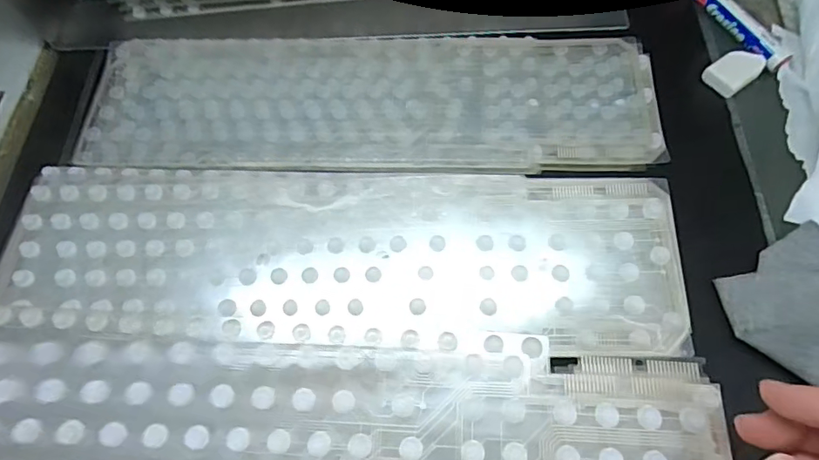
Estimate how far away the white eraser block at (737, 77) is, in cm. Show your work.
Opposite edges: (712, 88), (759, 54)
Physical size ~ 4.2 cm
Apparent size = sqrt((759 - 712)**2 + (88 - 54)**2) = 58 px
Focal length ~ 490 px
Distance from the camera = focal length * physical size / apparent size = 490 * 4.2 / 58 = 35.5 cm
